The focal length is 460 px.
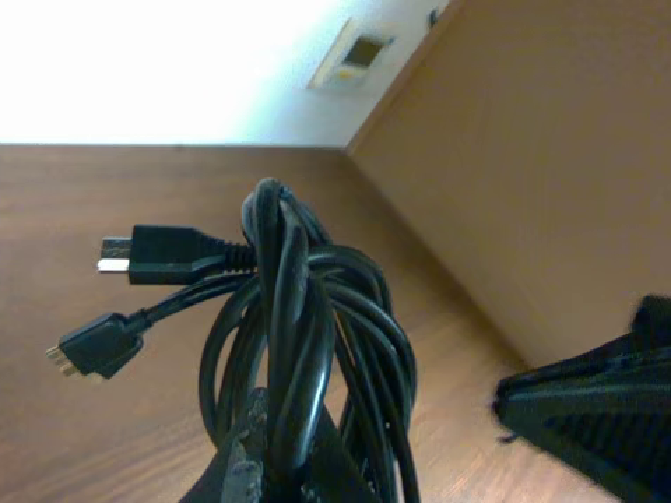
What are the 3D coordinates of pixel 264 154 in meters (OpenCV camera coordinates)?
(-0.131, -0.178, 0.827)

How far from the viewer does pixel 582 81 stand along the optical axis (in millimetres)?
767

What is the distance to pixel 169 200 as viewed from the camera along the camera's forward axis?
1.971ft

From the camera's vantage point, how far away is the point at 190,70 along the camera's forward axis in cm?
60.2

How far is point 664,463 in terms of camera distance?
0.530ft

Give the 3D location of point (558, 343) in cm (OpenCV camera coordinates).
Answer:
(39.5, 16.4, 84.7)

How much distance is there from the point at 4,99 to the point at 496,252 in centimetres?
80.8

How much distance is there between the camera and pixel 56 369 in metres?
0.379

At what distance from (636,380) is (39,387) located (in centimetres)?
41.1

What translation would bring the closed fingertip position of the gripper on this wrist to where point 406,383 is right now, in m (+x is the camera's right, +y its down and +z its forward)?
(0.034, 0.013, 0.068)

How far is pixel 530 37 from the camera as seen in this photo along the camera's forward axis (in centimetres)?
80.1

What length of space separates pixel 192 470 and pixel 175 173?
41.4 cm

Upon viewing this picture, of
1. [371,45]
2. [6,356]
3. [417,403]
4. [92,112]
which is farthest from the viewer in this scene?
[371,45]

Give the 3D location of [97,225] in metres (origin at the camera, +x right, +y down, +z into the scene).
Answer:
(-0.278, -0.030, 0.505)

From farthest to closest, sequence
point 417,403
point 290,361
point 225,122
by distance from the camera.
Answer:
1. point 225,122
2. point 417,403
3. point 290,361

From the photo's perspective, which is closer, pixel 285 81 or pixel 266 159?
pixel 285 81

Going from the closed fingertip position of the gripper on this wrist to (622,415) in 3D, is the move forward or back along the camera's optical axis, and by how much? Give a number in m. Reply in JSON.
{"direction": "forward", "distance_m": 0.068}

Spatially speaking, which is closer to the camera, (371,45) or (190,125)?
(190,125)

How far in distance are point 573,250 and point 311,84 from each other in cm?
53.4

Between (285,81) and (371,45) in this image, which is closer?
(285,81)

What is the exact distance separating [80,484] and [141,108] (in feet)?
1.527

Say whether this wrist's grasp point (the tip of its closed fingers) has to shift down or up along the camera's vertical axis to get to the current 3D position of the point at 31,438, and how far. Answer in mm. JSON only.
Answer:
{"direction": "down", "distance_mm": 114}

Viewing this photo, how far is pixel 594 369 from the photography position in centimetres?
16.5

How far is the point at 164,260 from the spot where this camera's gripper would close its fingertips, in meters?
0.075

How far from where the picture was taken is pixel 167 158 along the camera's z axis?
0.657m

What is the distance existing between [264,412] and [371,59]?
847mm

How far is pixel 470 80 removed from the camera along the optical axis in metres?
0.871
